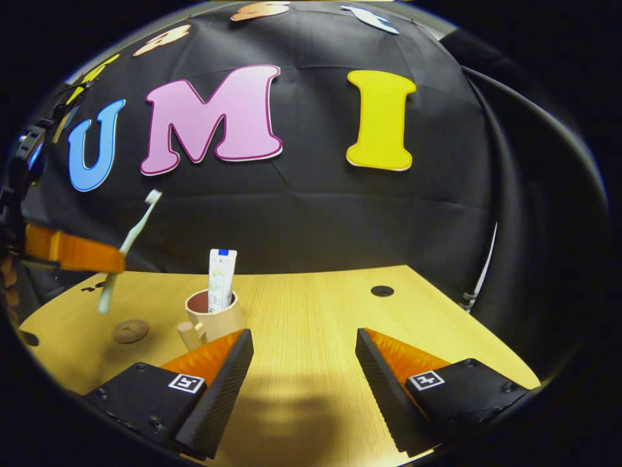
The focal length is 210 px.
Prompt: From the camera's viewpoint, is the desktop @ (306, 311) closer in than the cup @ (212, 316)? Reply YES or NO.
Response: NO

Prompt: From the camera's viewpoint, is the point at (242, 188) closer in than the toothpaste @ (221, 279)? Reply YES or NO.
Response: NO

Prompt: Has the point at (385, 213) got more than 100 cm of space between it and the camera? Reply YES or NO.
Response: NO

